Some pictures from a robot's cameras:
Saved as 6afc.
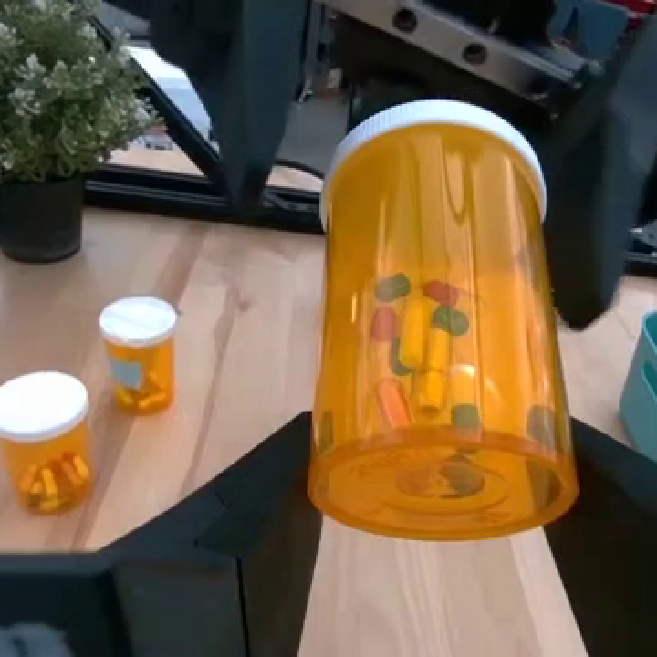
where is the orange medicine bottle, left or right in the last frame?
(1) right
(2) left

(1)

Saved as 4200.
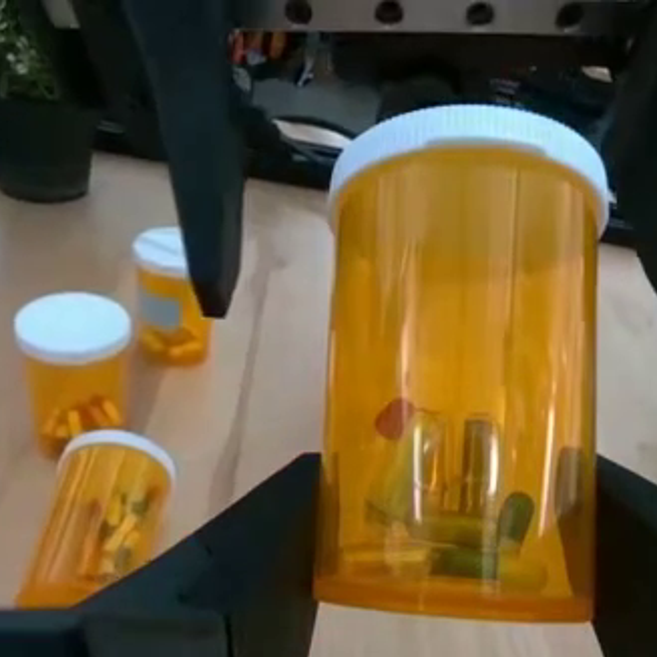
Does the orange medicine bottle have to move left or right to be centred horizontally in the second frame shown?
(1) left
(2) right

(1)

